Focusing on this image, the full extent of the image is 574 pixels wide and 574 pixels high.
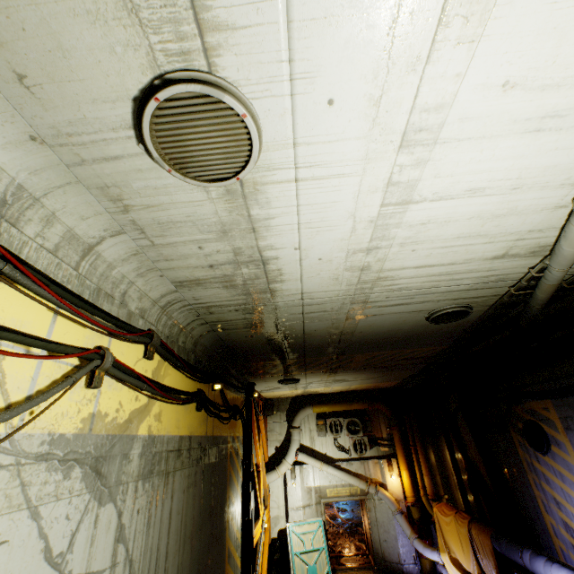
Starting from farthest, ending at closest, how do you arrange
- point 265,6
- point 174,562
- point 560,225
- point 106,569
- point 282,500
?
point 282,500, point 174,562, point 560,225, point 106,569, point 265,6

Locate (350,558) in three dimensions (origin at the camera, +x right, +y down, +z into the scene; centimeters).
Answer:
(293, 1259, 1332)

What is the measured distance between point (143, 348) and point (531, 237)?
507cm

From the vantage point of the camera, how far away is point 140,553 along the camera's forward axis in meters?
3.29

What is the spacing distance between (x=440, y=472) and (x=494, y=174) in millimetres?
15333

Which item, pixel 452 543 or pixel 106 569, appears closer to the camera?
pixel 106 569

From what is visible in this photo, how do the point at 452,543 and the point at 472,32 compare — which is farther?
the point at 452,543

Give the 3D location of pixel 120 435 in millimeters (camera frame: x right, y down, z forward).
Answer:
(-1821, 1624, 3141)

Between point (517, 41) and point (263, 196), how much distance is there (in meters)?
1.92

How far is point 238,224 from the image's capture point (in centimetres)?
291

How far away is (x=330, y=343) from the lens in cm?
691

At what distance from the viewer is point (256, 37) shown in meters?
1.57

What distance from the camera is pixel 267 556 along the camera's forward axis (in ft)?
39.9

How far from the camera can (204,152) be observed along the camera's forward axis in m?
2.10

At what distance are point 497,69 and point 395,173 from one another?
0.87 m

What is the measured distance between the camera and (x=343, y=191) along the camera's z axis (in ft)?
8.59

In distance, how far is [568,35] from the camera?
5.48 ft

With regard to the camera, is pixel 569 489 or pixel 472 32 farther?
pixel 569 489

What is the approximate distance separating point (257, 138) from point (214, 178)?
1.70ft

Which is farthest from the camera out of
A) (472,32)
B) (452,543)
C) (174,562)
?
(452,543)

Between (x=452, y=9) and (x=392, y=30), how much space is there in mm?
309

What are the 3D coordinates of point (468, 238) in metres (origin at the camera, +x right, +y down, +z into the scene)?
(2.16, -0.58, 3.42)

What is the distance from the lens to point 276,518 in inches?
509
